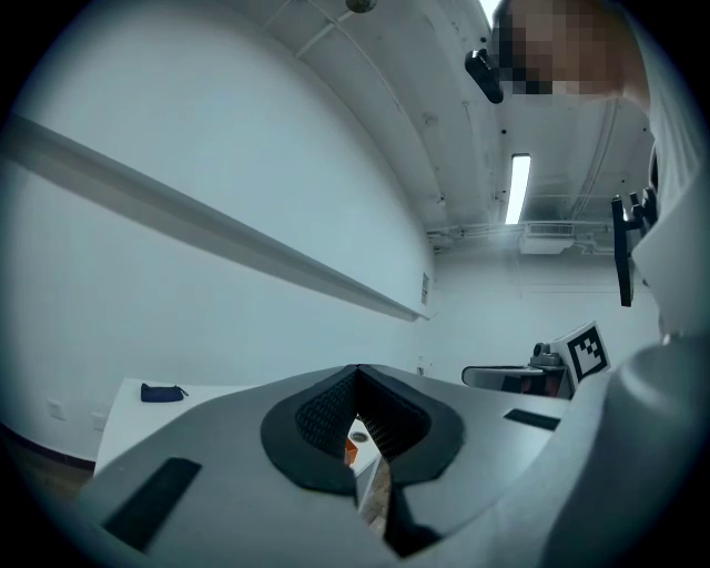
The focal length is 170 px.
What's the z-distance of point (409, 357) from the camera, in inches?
approximately 109.7 inches
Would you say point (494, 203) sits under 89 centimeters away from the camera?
no
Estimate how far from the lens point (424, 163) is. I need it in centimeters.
approximately 172.8 centimeters
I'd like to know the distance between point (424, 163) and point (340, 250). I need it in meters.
approximately 1.664 meters
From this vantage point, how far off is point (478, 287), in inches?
approximately 117.7 inches
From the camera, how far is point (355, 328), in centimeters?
approximately 160.1 centimeters
